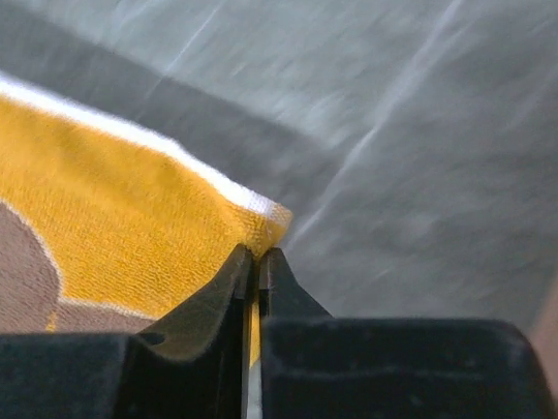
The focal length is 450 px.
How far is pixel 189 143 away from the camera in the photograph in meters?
0.168

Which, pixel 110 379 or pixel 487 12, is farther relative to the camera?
pixel 487 12

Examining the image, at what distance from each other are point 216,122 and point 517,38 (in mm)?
115

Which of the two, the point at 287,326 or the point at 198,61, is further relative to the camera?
the point at 198,61

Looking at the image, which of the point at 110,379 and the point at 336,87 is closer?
the point at 110,379

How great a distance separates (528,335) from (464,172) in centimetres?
6.7

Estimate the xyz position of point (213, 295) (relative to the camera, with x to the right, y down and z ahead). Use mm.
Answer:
(-14, 19, 98)

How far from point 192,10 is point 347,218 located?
9.7 cm

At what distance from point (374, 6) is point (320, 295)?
109 millimetres

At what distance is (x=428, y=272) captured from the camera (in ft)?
0.555

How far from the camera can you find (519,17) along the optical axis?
162mm

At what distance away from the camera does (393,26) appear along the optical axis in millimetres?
163

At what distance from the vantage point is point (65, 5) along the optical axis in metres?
0.166

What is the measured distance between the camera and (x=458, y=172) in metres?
0.166

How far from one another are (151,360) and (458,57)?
0.161 meters

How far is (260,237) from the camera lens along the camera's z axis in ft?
0.505

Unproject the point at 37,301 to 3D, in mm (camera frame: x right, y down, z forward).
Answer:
(-93, 35, 171)

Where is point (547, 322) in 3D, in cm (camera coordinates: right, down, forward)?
(10.0, 4.2, 16.8)

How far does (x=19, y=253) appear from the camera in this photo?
0.169 metres

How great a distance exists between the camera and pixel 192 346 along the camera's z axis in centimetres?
6.8

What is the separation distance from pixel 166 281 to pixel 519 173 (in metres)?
0.138
